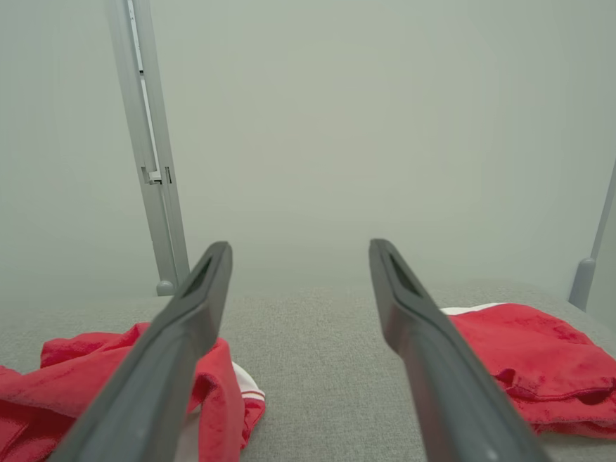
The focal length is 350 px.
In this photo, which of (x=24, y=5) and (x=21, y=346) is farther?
(x=24, y=5)

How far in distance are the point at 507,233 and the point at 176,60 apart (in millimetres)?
786

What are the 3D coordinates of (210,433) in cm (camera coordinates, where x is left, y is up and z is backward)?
(5.0, -10.5, -17.8)

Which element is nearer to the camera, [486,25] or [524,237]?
[486,25]

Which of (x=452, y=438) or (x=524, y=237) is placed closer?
(x=452, y=438)

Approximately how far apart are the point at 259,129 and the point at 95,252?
0.457 m

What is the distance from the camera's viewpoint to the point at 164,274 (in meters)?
0.778

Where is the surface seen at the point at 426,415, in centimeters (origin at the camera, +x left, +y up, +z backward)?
(-2.3, -3.6, -7.0)

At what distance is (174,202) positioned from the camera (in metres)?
0.723

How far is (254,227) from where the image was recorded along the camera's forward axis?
0.754 m

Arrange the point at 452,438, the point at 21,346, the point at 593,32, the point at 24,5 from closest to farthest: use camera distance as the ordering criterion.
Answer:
the point at 452,438, the point at 21,346, the point at 24,5, the point at 593,32

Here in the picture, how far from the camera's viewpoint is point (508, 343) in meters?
0.314

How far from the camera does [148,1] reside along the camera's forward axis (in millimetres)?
595

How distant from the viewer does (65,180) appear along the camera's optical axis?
690 millimetres

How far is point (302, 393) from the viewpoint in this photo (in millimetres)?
305

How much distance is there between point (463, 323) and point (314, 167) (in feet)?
1.498

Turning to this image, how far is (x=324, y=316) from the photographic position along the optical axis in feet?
1.385

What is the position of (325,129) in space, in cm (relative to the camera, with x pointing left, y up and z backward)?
(-3.4, 20.3, -69.6)

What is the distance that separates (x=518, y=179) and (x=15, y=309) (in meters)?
0.933

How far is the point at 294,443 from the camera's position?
26.2 centimetres

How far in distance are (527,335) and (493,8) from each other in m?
0.611

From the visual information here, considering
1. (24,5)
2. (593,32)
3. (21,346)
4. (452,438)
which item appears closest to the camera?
(452,438)

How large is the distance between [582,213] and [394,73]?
0.534 metres
